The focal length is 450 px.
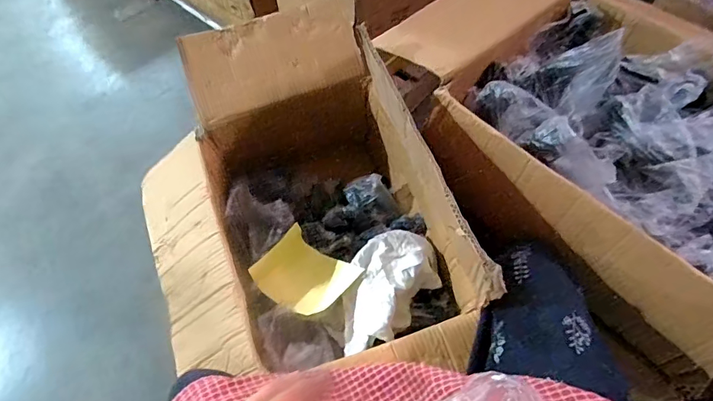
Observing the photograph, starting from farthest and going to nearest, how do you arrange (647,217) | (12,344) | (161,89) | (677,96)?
(161,89) → (12,344) → (677,96) → (647,217)

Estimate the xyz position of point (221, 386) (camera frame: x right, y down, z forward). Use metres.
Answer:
(-0.165, 0.226, 0.544)

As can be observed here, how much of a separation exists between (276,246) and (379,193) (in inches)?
9.58

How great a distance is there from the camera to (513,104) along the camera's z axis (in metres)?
0.692

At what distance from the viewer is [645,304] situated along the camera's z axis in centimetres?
60.8

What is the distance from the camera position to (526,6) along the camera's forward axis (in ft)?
2.975

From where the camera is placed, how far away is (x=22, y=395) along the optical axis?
103.3 centimetres

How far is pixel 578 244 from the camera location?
25.33 inches

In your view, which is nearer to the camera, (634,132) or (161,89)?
(634,132)

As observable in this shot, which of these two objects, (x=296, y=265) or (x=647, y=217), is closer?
(x=647, y=217)

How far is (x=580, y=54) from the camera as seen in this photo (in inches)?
28.76

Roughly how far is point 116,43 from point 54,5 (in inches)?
14.94

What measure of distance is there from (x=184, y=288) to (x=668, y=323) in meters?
0.713

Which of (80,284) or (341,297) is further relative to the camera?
(80,284)

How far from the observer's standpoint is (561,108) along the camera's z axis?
76.5cm

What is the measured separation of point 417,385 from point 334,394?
4.37 inches

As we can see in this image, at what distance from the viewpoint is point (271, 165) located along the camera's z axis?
929mm

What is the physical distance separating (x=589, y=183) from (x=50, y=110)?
1.653m

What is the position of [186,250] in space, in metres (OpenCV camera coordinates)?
(-0.291, 0.086, 0.766)

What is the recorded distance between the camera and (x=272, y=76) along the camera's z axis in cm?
88.0

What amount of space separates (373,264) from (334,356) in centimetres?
16.9

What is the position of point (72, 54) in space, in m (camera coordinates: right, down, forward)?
(-1.096, -0.562, 1.728)

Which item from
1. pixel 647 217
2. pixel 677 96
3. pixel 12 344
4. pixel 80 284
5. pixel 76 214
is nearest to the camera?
pixel 647 217
